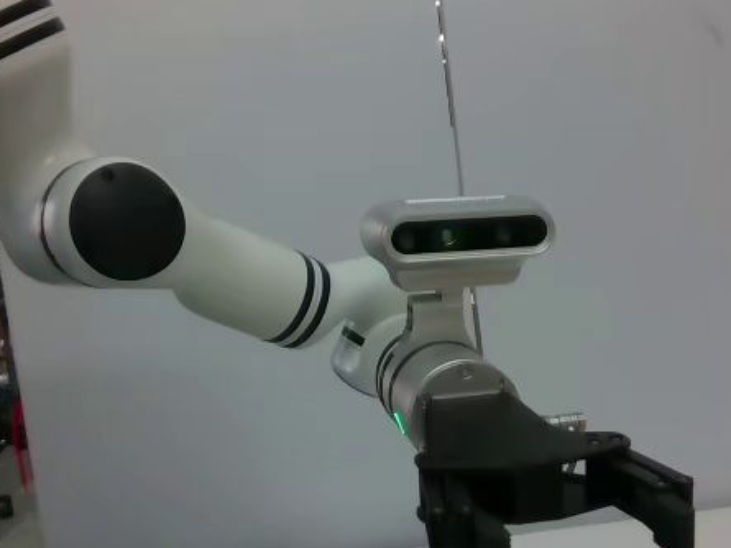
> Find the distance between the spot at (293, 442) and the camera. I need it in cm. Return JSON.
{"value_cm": 89.9}
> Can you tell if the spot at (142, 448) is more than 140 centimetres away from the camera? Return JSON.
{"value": false}
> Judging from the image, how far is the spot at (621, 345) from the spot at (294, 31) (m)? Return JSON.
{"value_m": 0.404}
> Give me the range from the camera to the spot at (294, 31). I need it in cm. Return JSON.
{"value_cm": 87.2}
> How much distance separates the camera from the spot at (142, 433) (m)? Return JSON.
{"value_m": 0.886}
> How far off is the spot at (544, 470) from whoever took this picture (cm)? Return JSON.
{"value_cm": 44.7}
